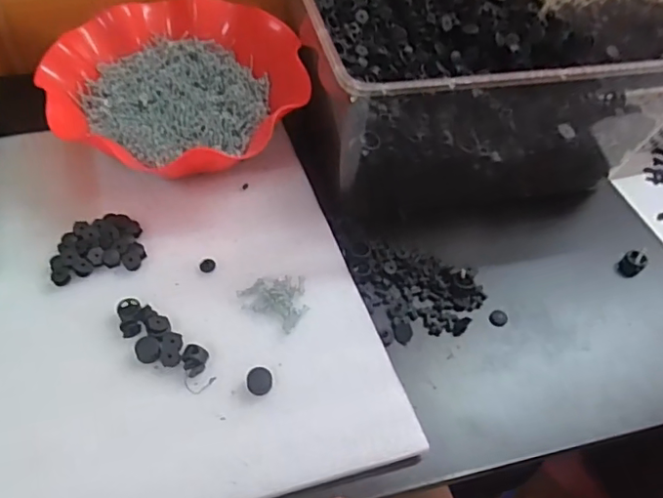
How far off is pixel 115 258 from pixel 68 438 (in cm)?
14.0

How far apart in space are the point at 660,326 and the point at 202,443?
355mm

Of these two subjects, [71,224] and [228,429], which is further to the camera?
[71,224]

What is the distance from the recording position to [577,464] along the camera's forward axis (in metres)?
1.130

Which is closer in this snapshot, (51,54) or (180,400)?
(180,400)

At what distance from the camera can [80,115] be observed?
1.500ft

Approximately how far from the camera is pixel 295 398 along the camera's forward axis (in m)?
0.359

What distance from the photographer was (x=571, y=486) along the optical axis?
1.099 m

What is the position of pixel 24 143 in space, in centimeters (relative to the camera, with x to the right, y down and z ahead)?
(-29.3, -10.0, 50.4)

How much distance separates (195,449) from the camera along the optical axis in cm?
33.0

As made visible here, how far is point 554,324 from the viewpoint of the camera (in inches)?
17.22

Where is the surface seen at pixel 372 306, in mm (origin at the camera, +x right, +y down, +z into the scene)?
(30, 45, 426)

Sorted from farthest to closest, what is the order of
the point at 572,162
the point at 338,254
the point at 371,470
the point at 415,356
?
the point at 572,162
the point at 338,254
the point at 415,356
the point at 371,470

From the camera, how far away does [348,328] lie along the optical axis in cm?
40.0

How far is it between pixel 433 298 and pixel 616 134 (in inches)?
8.50

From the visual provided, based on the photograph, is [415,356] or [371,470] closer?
[371,470]

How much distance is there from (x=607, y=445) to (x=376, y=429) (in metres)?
0.982

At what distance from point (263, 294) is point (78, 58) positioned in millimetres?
293

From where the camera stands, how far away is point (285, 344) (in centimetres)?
38.4

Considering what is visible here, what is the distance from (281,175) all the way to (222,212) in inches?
2.72

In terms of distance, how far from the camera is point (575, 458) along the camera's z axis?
113.3 centimetres

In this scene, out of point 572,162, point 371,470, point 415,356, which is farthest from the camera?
point 572,162

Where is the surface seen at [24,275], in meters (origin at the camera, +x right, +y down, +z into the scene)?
(-0.233, 0.021, 0.394)
